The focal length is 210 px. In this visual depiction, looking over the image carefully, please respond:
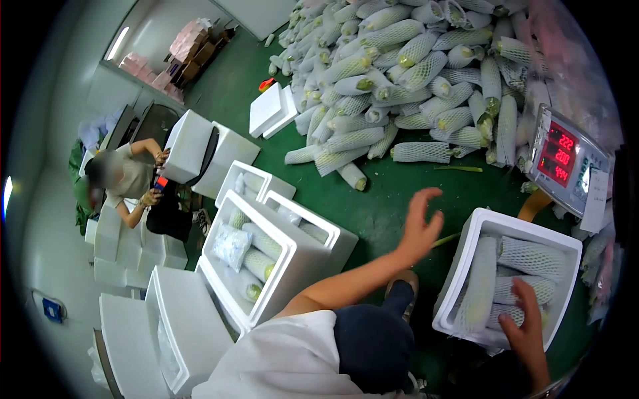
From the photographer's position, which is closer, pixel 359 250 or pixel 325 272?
pixel 325 272

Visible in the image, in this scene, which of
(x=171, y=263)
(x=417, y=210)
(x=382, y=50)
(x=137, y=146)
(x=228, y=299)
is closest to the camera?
(x=417, y=210)

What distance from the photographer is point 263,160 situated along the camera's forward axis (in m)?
1.159

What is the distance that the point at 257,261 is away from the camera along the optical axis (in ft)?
1.656

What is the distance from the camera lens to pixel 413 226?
0.357 meters

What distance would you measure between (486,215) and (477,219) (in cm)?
2.1

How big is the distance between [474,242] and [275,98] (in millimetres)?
1251

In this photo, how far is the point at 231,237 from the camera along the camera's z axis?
542mm

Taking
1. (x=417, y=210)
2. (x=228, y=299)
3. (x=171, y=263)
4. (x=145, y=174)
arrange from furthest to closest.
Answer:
(x=171, y=263) > (x=145, y=174) > (x=228, y=299) > (x=417, y=210)

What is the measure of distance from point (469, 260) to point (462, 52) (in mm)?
546

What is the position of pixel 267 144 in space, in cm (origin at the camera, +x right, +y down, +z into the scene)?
(-30.2, -31.9, 120.9)

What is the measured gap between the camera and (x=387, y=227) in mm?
678

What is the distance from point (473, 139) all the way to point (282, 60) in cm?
149.1

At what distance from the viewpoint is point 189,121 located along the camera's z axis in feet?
3.003

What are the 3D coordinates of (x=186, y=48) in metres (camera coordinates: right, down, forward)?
(-3.176, -3.625, 3.237)

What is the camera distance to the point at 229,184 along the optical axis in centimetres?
95.9

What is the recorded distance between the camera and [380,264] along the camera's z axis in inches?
14.18

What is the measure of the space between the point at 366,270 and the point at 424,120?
543 millimetres

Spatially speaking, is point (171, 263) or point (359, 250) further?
point (171, 263)

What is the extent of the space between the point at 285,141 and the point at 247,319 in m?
0.916

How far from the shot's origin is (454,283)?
301 millimetres

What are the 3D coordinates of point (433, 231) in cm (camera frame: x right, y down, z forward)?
(22.0, 6.7, 33.7)
